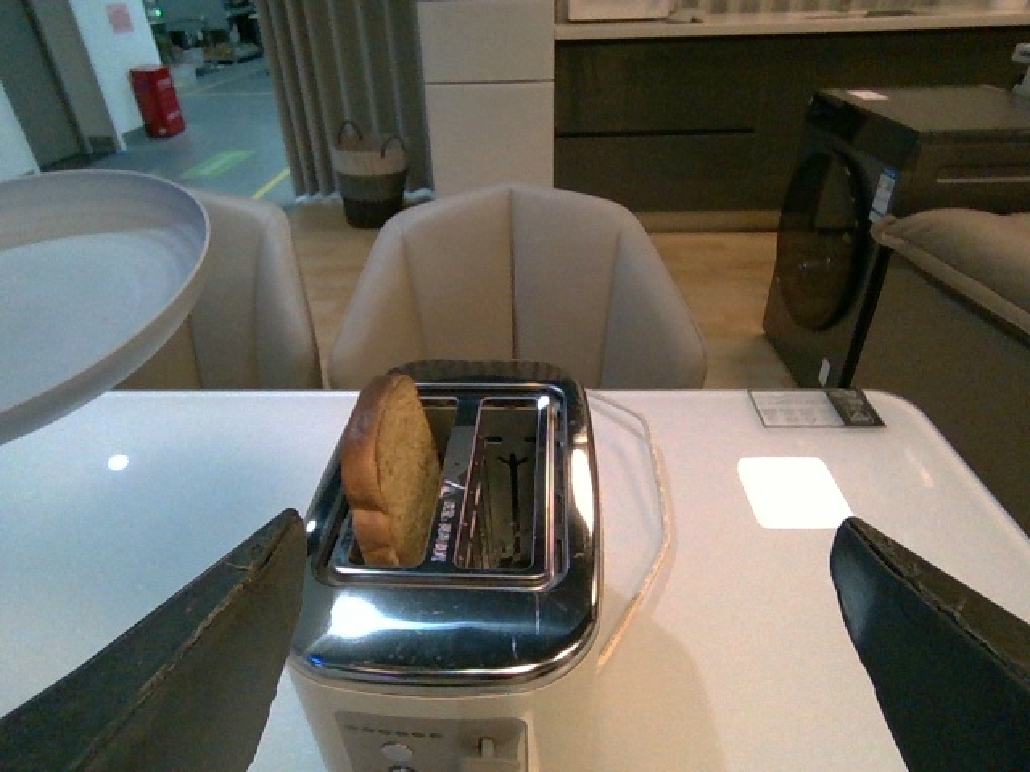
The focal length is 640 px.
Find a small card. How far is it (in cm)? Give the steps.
Pixel: (810, 409)
Endpoints: (757, 408), (873, 408)
Apparent size = 873 - 757 = 116 px
Real size ≈ 13.1 cm
Depth = focal length * real size / apparent size = 640 * 13.1 / 116 = 72.3 cm
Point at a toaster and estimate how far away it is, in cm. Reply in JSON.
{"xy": [448, 663], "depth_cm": 25.6}
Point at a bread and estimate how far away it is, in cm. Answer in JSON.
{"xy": [388, 465], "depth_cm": 31.8}
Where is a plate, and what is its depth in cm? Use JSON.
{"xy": [102, 248], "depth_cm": 31.8}
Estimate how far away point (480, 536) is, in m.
0.383
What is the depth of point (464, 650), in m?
0.260
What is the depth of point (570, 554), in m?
0.299
